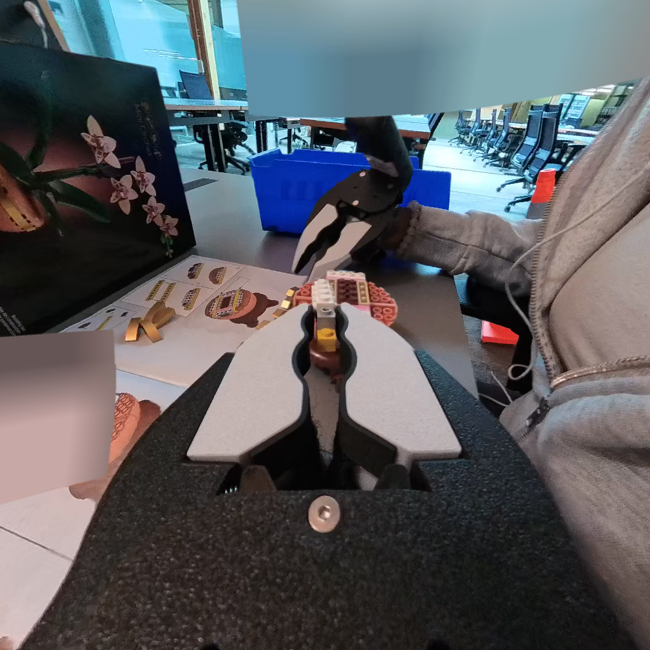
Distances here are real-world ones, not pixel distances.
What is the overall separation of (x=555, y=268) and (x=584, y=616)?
24.5 centimetres

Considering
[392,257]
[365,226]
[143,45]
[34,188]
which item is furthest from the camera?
[143,45]

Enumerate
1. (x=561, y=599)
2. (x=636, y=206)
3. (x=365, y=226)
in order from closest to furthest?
(x=561, y=599) < (x=636, y=206) < (x=365, y=226)

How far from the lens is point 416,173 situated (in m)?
0.369

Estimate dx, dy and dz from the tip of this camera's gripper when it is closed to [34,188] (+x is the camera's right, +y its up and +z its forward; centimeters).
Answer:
(-22.3, 9.6, 6.4)

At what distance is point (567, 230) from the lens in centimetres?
21.6

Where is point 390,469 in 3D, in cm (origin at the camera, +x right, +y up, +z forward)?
(1.4, -3.2, 6.0)

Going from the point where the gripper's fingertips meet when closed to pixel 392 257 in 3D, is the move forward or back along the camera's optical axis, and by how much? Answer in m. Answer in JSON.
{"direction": "forward", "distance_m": 0.273}

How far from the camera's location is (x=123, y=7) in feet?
11.506

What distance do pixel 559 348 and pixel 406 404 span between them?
192mm

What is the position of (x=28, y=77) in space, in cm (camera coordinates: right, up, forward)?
(-20.8, 17.3, 19.1)

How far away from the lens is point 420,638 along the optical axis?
37mm

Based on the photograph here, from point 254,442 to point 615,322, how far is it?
8.29 inches

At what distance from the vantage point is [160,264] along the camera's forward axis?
0.343 metres

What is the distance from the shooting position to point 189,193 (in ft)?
1.997

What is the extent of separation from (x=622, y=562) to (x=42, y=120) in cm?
43.2

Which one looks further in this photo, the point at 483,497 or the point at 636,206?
the point at 636,206

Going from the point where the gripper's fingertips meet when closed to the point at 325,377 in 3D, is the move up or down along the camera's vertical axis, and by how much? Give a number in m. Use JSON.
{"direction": "down", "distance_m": 0.052}

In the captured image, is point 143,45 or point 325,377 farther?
point 143,45

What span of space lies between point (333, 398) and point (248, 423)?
0.141m

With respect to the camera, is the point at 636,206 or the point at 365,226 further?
the point at 365,226

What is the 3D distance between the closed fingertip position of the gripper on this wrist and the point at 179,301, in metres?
0.212

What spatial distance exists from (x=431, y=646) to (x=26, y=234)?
12.63 inches

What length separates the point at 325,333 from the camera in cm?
12.3

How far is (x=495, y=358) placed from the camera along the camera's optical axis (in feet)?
4.096

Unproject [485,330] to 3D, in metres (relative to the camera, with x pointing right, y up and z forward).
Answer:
(0.786, -0.027, 1.337)

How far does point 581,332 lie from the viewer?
17.8 centimetres
